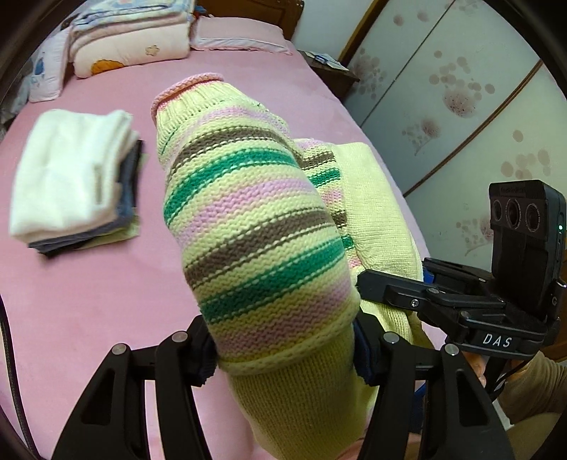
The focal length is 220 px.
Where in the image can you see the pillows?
(239,35)

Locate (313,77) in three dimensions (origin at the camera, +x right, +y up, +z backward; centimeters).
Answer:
(16.4, 88.6, -93.7)

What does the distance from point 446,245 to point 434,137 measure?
2.226ft

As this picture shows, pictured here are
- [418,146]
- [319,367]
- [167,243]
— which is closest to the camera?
[319,367]

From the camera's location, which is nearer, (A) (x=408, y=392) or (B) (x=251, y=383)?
(A) (x=408, y=392)

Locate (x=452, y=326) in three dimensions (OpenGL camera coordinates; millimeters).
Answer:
(80, -41, -74)

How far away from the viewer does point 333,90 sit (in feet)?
4.711

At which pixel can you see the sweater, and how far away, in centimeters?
(255,230), 6.1 centimeters

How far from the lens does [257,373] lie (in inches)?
2.60

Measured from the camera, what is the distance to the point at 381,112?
134.3 centimetres

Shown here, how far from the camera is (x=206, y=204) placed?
0.062m

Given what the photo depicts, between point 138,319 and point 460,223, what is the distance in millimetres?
1486

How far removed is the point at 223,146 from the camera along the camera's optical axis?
66 millimetres

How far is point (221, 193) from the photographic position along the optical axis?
0.205ft

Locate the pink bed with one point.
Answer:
(89, 301)

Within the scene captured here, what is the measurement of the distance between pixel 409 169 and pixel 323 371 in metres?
1.539

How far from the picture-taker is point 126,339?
27.3cm

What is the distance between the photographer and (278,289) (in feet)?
0.203

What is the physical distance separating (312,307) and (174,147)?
0.077m
